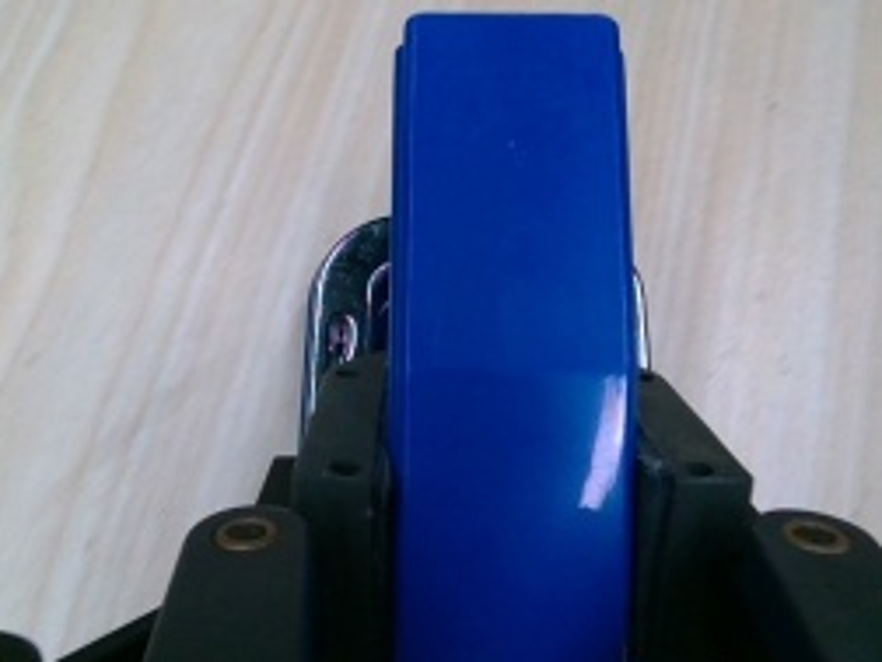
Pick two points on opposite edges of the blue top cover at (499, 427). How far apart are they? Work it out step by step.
Real size ≈ 2.4 cm
Endpoints: (390, 427), (631, 427)
Size in the image = 631 - 390 = 241 px
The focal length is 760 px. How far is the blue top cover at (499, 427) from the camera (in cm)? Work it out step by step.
Depth = focal length × real size / size in the image = 760 × 2.4 / 241 = 7.6 cm
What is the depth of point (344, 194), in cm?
14.5
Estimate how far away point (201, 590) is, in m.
0.063
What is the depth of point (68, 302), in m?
0.138
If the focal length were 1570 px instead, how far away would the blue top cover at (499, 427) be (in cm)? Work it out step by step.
Depth = focal length × real size / size in the image = 1570 × 2.4 / 241 = 15.6 cm
